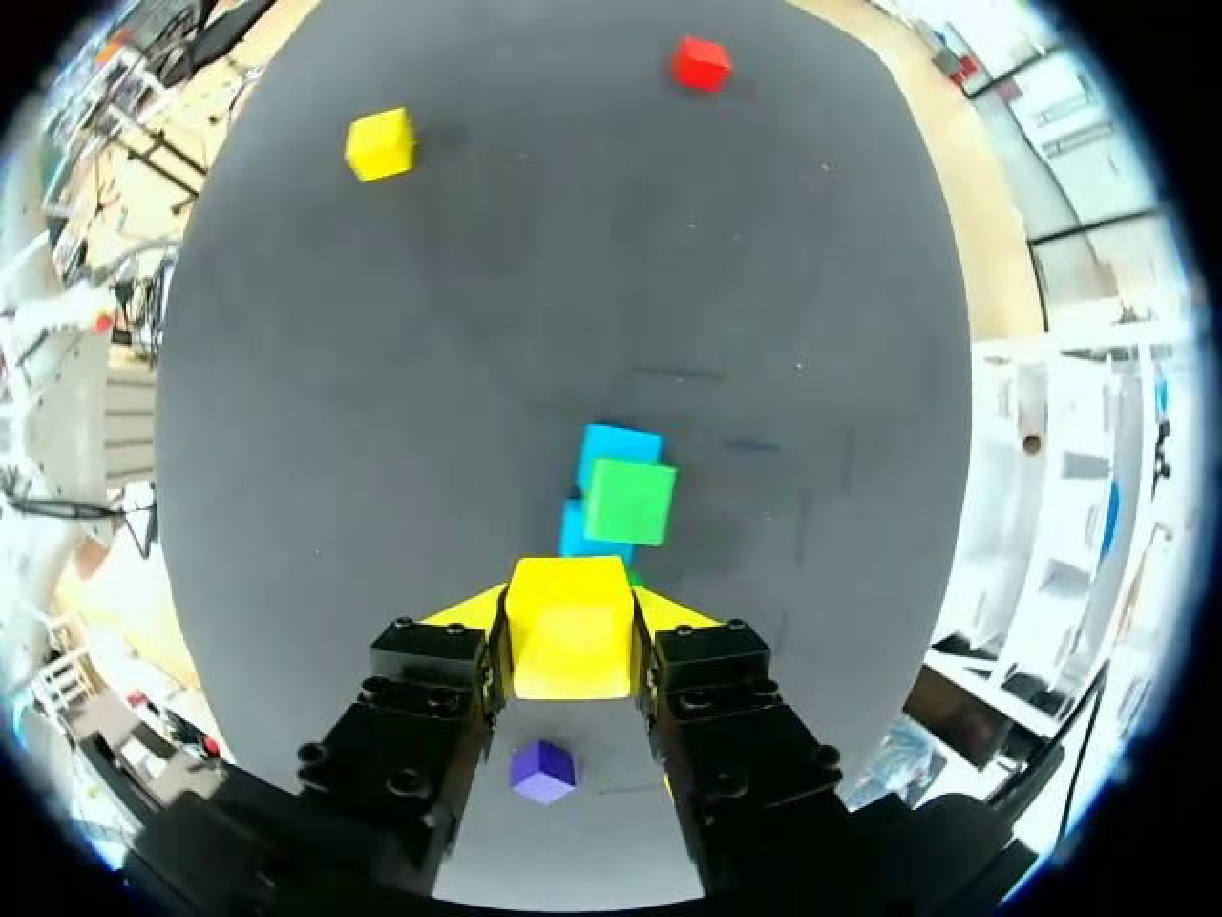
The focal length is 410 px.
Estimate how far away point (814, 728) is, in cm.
23.3
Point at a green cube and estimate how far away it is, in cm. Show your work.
Pixel: (631, 491)
Edge pixels: (585, 497), (668, 507)
Span in pixels = √((668 − 585)² + (507 − 497)²) = 84 px
Real span ≈ 3.2 cm
Distance = focal length × real span ÷ span in pixels = 410 × 3.2 ÷ 84 = 15.6 cm
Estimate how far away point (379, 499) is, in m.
0.192
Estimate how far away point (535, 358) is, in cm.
19.6
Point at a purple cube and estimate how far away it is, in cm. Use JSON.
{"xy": [541, 768], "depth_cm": 18.4}
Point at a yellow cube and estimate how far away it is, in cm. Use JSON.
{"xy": [379, 148], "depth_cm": 15.5}
